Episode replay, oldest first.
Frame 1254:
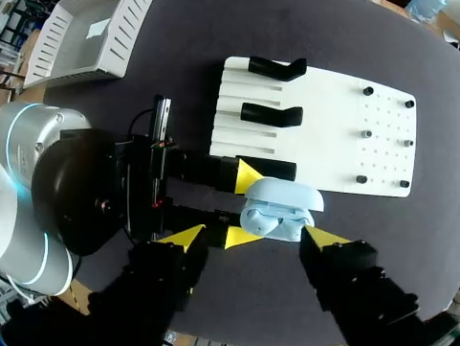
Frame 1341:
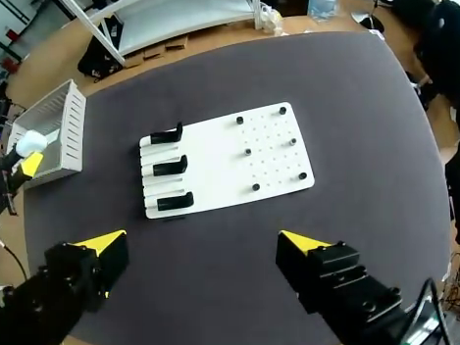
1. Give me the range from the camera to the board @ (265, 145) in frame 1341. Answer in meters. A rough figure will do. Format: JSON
{"value_m": 0.34}
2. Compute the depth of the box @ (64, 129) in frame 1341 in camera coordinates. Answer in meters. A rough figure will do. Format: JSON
{"value_m": 0.37}
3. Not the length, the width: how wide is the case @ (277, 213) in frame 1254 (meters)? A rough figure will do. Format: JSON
{"value_m": 0.05}
